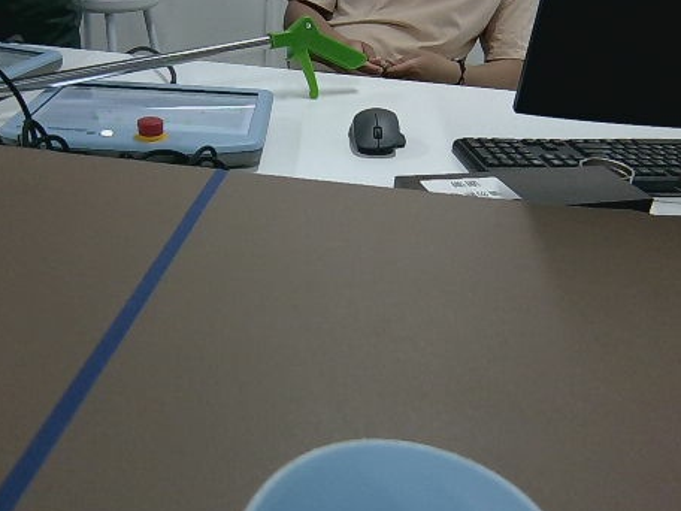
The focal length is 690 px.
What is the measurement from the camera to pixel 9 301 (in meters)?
0.371

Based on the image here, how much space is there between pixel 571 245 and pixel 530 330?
119 millimetres

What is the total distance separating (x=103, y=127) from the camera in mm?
799

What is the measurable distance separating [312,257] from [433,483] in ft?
0.869

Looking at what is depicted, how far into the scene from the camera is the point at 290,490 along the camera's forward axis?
0.570 feet

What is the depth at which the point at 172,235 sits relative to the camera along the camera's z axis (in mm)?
449

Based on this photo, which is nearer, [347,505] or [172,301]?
[347,505]

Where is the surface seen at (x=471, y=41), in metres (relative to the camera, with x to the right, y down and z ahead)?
(0.285, -0.469, 1.497)

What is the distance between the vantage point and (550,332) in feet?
1.275

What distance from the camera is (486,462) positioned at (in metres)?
0.299

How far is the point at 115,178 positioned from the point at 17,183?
6.9 centimetres

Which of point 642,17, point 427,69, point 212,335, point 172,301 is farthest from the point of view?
point 427,69

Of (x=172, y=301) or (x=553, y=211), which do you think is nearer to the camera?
(x=172, y=301)

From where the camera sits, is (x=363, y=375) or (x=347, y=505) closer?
(x=347, y=505)

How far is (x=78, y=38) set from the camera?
5.268 ft

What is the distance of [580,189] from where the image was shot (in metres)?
0.649

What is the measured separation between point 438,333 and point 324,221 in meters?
0.140

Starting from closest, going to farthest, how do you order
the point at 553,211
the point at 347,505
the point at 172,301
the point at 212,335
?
1. the point at 347,505
2. the point at 212,335
3. the point at 172,301
4. the point at 553,211

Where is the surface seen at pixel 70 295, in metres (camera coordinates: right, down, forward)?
(-0.150, 0.022, 0.381)

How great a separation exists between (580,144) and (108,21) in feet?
4.860

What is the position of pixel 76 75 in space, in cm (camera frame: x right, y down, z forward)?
(-34.6, -23.6, 88.8)

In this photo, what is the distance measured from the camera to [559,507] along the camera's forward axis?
28.2cm

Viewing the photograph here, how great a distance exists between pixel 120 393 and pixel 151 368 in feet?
0.071
